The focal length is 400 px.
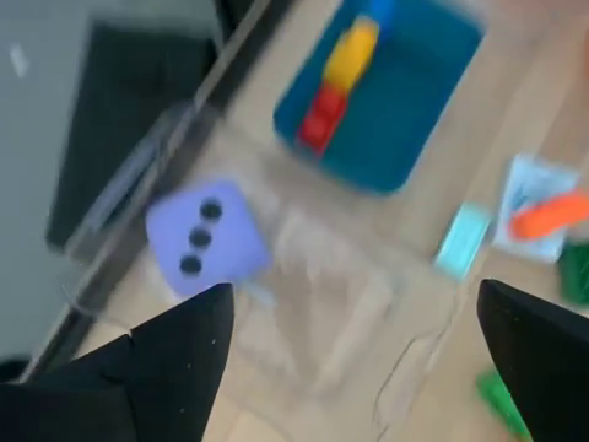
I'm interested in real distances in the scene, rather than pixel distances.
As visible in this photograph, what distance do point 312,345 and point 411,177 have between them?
7.60 inches

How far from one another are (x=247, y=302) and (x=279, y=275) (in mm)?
39

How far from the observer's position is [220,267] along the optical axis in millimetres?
301

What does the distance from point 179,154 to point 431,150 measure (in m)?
0.25

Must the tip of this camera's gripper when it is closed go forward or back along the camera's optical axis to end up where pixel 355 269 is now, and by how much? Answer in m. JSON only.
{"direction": "forward", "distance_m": 0.277}

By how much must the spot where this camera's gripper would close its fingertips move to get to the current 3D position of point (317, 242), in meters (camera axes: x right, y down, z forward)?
(0.006, 0.001, 0.280)

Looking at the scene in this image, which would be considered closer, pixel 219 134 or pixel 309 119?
pixel 309 119

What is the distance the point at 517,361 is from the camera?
85 mm

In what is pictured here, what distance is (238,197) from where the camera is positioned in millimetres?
312

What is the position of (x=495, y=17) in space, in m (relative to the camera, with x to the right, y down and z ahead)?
(0.218, -0.221, 0.419)

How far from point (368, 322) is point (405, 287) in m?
0.05

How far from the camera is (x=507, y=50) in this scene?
415 mm

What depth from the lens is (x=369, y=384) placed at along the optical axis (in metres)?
0.37

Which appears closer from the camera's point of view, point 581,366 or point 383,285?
point 581,366

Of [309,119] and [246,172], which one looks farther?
[246,172]

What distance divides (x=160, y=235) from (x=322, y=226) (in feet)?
0.51

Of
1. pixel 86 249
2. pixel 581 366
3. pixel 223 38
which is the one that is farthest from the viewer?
pixel 223 38

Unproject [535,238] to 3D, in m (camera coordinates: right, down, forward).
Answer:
(0.233, 0.017, 0.369)

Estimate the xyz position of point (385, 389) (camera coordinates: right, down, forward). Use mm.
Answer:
(87, 161, 372)

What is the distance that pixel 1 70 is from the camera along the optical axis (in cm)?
112.9

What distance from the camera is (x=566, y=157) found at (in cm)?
40.1

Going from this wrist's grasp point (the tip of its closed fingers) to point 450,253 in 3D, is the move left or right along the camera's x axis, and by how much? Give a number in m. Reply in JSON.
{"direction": "right", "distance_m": 0.135}

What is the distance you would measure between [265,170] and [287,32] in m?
0.15

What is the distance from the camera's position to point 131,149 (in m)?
0.41

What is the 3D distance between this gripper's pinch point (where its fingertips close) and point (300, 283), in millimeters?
278

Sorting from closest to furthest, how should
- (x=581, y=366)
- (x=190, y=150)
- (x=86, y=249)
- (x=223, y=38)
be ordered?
1. (x=581, y=366)
2. (x=86, y=249)
3. (x=190, y=150)
4. (x=223, y=38)

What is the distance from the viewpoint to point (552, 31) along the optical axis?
1.372 feet
